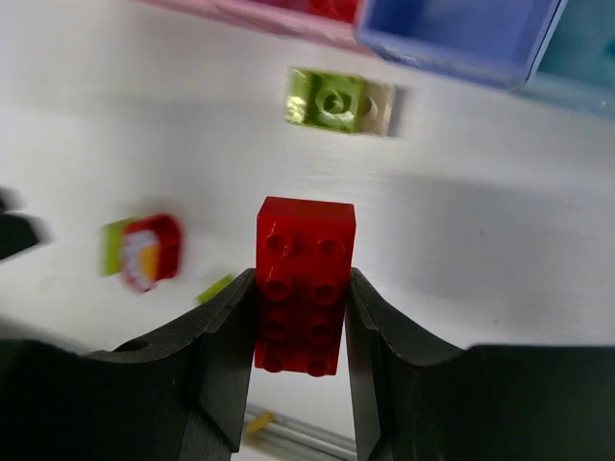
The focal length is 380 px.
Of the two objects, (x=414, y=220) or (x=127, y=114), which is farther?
(x=127, y=114)

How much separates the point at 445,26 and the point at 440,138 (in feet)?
0.210

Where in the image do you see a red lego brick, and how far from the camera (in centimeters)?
[306,240], 12.1 centimeters

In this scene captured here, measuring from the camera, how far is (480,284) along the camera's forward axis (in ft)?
0.817

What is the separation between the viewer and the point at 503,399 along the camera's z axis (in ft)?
0.101

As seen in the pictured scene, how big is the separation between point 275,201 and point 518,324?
0.659 ft

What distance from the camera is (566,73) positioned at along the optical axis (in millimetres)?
203

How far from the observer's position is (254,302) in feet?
0.420

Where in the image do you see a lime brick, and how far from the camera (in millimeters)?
(337, 102), 213 millimeters

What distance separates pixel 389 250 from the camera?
26.4 centimetres

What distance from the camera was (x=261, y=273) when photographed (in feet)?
0.411

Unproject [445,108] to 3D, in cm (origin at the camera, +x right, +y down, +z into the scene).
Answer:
(7.9, -7.3, 23.0)

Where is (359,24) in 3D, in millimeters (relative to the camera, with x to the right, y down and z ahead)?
(19, -90, 165)

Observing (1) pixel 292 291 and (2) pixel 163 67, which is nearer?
(1) pixel 292 291

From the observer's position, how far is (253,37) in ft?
0.845

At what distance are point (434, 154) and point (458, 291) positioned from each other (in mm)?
94

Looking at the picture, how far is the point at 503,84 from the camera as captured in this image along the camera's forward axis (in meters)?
0.200

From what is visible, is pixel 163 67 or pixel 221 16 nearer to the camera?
pixel 221 16

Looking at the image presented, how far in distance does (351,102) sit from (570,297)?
0.593 feet
